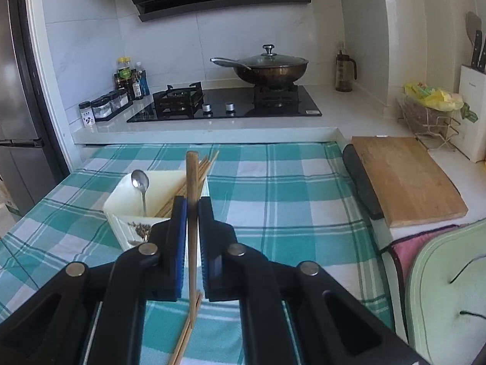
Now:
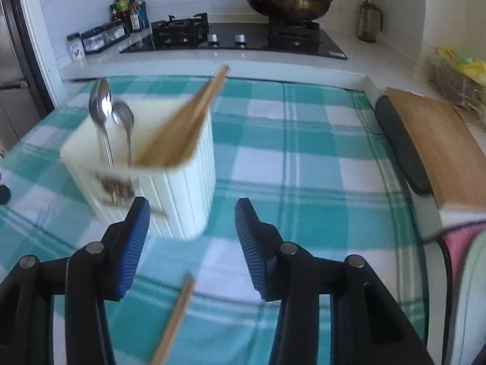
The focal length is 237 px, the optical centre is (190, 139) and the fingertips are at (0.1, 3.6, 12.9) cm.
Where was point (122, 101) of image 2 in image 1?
[139, 169]
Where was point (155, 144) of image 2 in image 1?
[166, 203]
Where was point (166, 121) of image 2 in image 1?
[174, 185]
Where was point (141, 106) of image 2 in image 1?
[152, 173]
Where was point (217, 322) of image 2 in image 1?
[220, 320]
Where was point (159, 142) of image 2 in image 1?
[169, 200]
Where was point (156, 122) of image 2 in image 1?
[165, 186]
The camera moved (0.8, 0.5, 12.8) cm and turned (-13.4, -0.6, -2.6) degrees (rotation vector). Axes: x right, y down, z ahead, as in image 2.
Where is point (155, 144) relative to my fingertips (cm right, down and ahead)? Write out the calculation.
Same point in image 1: (166, 203)
Lens distortion: too large to triangulate
Estimated depth ≈ 30.5 cm
Right of the camera = (x − centre x) × depth / focal length = (155 − 190) × 30.5 / 237 = -4.5 cm
Down from the camera = (y − centre y) × depth / focal length = (144 − 139) × 30.5 / 237 = 0.6 cm
From the fingertips = (right, down, depth) − fingertips = (-4.5, 0.6, 30.5) − (0.1, 3.6, 12.9) = (-4.6, -3.0, 17.6) cm
Between the fingers? no
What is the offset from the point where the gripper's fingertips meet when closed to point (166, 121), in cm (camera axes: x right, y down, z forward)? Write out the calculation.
Same point in image 1: (174, 185)
Lens distortion: too large to triangulate
Estimated depth ≈ 31.4 cm
Right of the camera = (x − centre x) × depth / focal length = (166 − 190) × 31.4 / 237 = -3.2 cm
Down from the camera = (y − centre y) × depth / focal length = (121 − 139) × 31.4 / 237 = -2.4 cm
From the fingertips = (right, down, depth) − fingertips = (-3.2, -2.4, 31.4) − (0.1, 3.6, 12.9) = (-3.3, -6.0, 18.5) cm
Between the fingers? no
